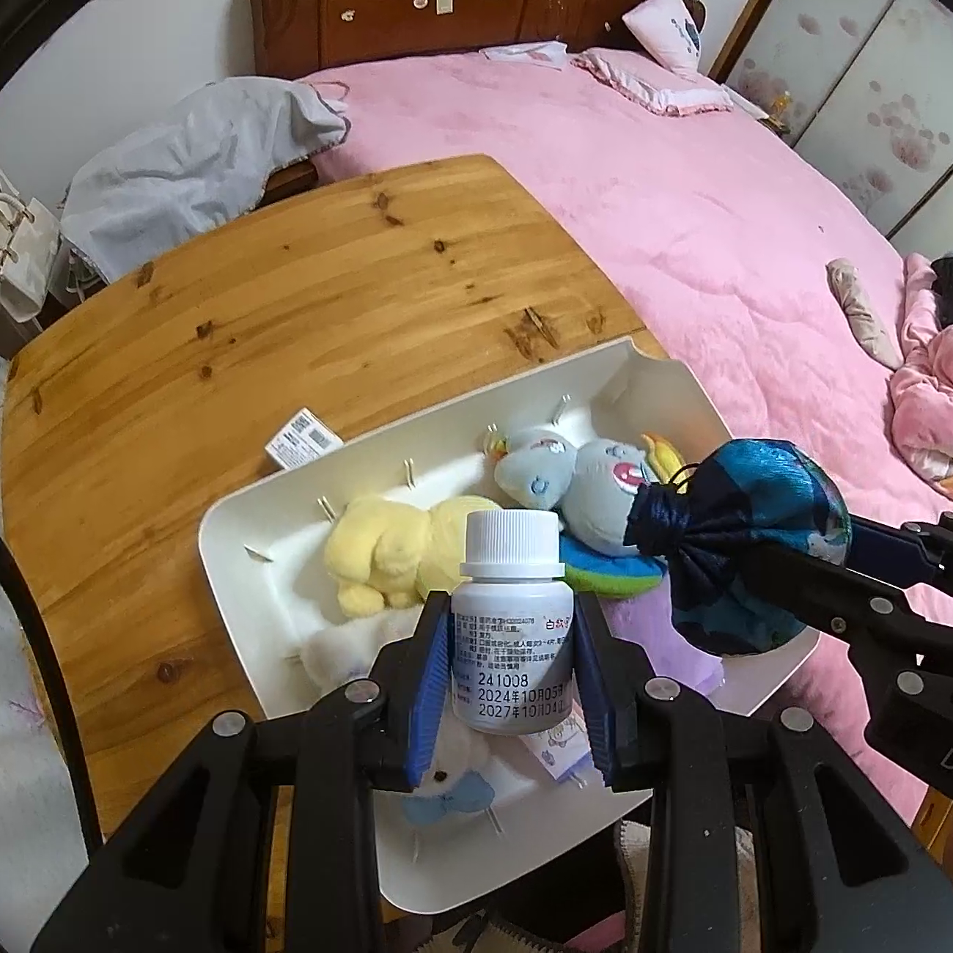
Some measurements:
Counting pixel rows from the top of the image, which of the white pill bottle at column 514, row 624 or the white plush has the lower row index?
the white pill bottle
To make the white pill bottle at column 514, row 624 as far from the camera as the white plush, which way would the white pill bottle at column 514, row 624 need to move, away from the camera or toward the camera?
away from the camera
Dragging both straight at the camera, does the white plush reach it after the white pill bottle at column 514, row 624?
yes
Tearing strips off a print of this image starting at its bottom, which of the white pill bottle at column 514, row 624 or the white plush is torn away first?
the white plush
